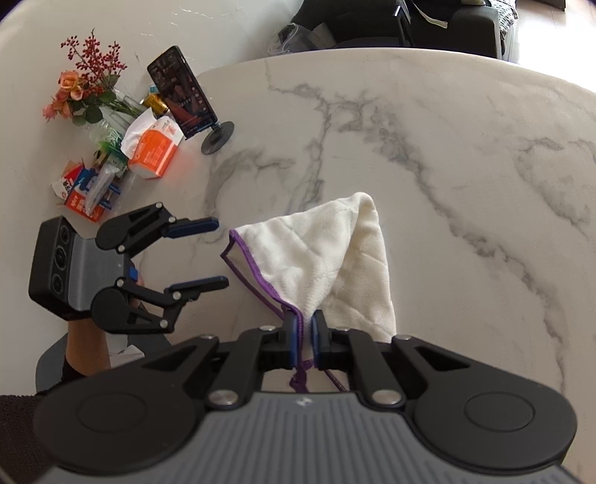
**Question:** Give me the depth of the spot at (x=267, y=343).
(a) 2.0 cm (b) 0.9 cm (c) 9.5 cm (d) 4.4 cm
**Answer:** c

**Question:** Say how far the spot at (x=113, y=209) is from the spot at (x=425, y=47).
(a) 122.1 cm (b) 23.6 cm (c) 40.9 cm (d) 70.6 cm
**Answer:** a

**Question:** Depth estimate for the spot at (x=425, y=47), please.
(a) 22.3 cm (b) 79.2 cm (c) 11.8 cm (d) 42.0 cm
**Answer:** b

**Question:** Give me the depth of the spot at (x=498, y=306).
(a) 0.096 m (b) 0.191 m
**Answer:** b

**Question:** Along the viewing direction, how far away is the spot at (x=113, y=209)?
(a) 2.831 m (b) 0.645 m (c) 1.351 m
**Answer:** b

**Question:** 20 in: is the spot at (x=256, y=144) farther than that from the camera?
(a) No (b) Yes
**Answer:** a

